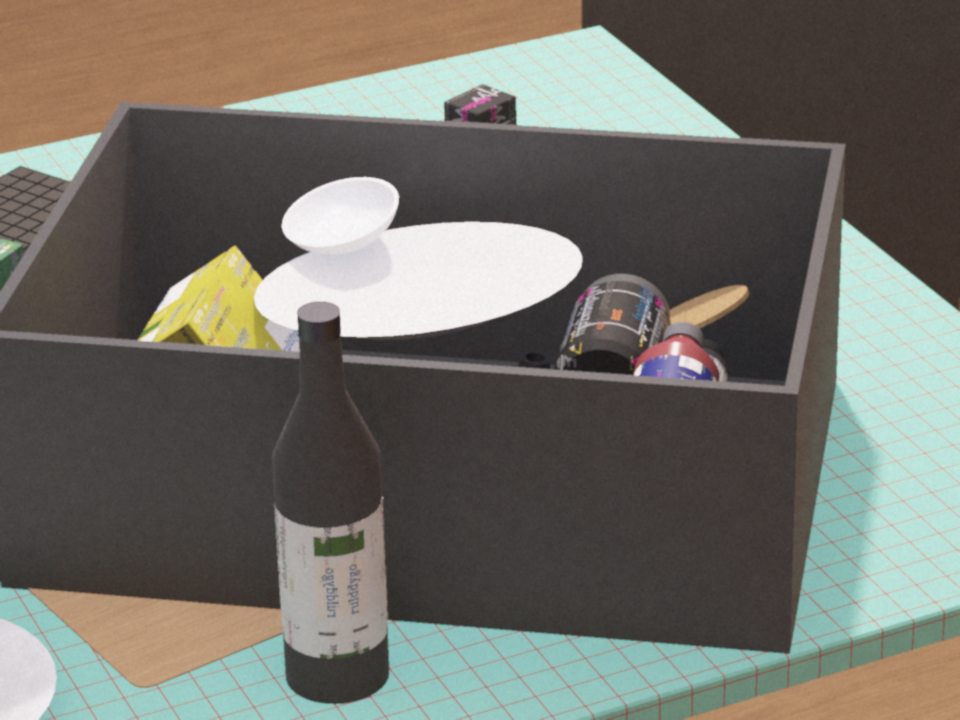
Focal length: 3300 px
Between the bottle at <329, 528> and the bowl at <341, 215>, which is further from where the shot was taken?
bowl
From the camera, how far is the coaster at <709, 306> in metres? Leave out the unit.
2.64
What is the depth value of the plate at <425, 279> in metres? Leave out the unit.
2.61
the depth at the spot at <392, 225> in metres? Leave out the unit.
2.74
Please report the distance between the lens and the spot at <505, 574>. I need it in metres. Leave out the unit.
2.42
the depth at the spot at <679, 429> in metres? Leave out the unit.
2.34
